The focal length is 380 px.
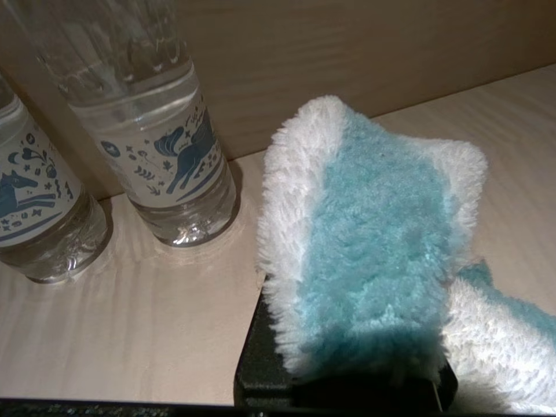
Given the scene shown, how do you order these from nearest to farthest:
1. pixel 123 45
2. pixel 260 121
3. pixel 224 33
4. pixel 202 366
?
pixel 123 45, pixel 202 366, pixel 224 33, pixel 260 121

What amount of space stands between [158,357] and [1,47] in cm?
17.7

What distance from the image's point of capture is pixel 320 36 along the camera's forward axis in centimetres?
23.8

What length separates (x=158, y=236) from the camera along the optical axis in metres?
0.243

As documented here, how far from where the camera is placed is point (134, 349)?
0.203 metres

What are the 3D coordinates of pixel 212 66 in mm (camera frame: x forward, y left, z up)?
(233, 41, 88)

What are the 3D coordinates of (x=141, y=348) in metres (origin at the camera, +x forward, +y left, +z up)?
(0.203, 0.074, -0.076)

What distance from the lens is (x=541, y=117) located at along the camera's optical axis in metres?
0.266

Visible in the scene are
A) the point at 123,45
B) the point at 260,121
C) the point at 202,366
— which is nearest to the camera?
the point at 123,45

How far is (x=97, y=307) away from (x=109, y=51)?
147 millimetres

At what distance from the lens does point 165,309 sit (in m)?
0.216

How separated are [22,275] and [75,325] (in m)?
0.064

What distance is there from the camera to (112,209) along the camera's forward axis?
274 mm

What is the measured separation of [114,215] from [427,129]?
238 mm

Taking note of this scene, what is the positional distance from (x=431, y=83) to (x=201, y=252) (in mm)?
216

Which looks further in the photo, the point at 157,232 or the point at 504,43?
the point at 504,43

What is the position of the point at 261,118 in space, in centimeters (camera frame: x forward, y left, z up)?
(27.0, 1.2, 6.5)

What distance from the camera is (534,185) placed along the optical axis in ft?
0.752

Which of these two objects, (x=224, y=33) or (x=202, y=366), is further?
(x=224, y=33)

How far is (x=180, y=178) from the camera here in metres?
0.202

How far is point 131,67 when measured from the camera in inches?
6.34

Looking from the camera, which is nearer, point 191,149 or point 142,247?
point 191,149

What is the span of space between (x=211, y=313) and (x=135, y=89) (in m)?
0.122
